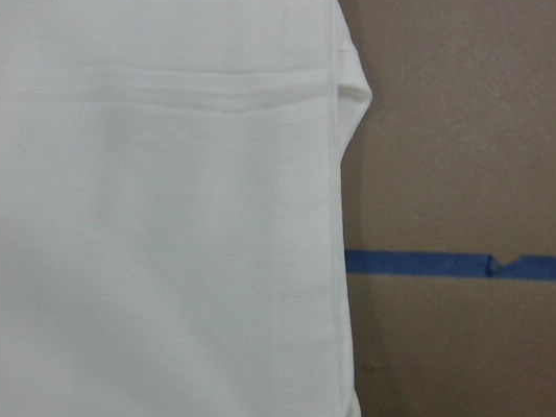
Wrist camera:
viewer distance to the surface at (276,96) (cm): 21.8
estimated 3D distance, the surface at (137,17) to the surface at (276,96) (cm): 9.0
distance from camera to the surface at (86,78) (cm): 23.7
